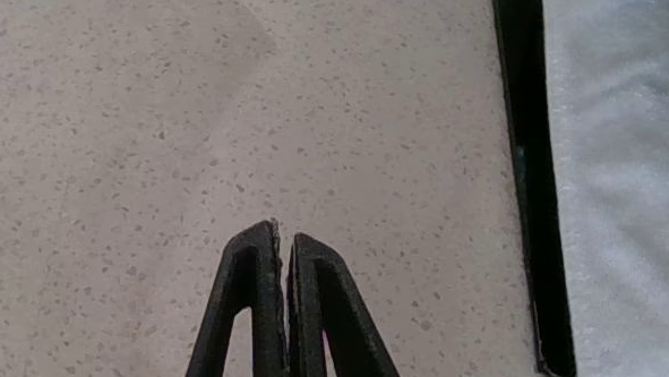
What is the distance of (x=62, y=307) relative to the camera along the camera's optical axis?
288 mm

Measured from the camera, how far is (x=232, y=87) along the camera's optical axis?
0.377 m

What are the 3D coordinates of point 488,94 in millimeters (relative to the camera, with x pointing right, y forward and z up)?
(76, 407, 47)

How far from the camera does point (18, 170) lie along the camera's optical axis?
32.2 cm

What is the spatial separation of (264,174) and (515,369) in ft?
0.456

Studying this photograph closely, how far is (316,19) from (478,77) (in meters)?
0.091

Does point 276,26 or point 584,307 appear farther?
point 276,26

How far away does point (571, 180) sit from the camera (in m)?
0.369

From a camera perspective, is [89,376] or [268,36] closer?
[89,376]

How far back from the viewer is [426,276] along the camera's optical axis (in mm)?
332

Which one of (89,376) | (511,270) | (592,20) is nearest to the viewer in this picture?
(89,376)

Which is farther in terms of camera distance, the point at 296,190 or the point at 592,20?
the point at 592,20

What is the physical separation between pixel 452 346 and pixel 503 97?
0.491 feet

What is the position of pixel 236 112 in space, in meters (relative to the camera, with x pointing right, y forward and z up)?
(-0.049, 0.367, 0.037)

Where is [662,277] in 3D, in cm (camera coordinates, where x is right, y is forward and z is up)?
(13.9, 34.2, -4.0)

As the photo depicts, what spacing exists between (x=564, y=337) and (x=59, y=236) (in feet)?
0.721

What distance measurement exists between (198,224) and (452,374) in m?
0.125

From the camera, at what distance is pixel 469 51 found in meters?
0.424

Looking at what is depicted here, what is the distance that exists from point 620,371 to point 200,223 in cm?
18.5

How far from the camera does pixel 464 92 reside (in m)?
0.405

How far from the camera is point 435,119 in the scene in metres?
0.390

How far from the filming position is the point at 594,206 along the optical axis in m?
0.362

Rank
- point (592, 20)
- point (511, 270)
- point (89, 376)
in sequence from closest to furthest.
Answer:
1. point (89, 376)
2. point (511, 270)
3. point (592, 20)
